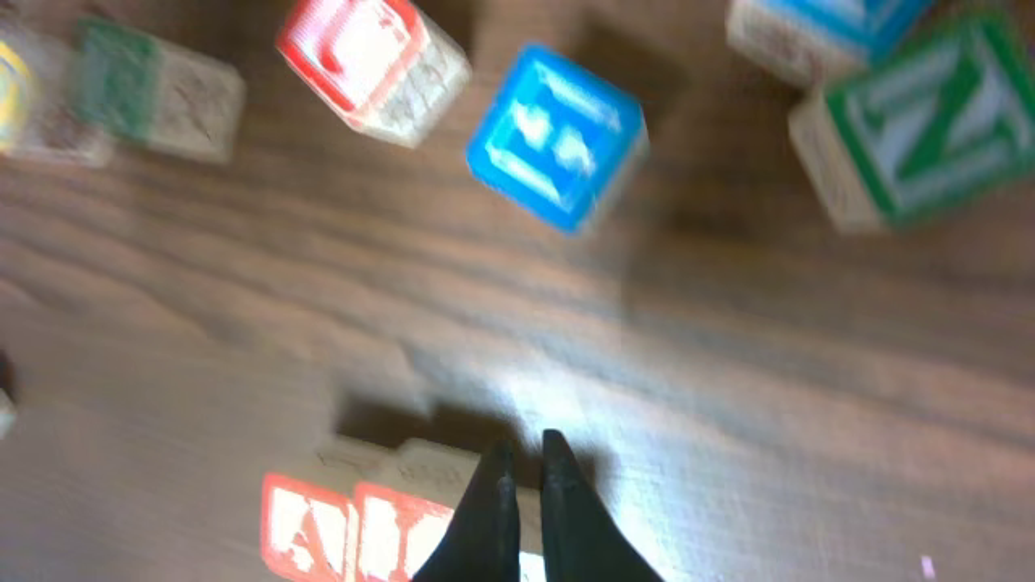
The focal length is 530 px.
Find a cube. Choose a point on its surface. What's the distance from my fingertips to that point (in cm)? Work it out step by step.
Where the fingertips would meet: at (511, 481), depth: about 9.5 cm
Cube: at (558, 146), depth: about 11.3 cm
Ahead = object depth - fingertip depth = 11.3 - 9.5 = 1.8 cm
Right of the fingertips: about 1.0 cm
Down from the fingertips: about -6.6 cm
Straight-line distance = sqrt(ahead^2 + right^2 + down^2) = sqrt(1.8^2 + 1.0^2 + (-6.6)^2) = 6.9 cm
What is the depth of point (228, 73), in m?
0.165
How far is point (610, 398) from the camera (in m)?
0.147
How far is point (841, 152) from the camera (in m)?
0.101
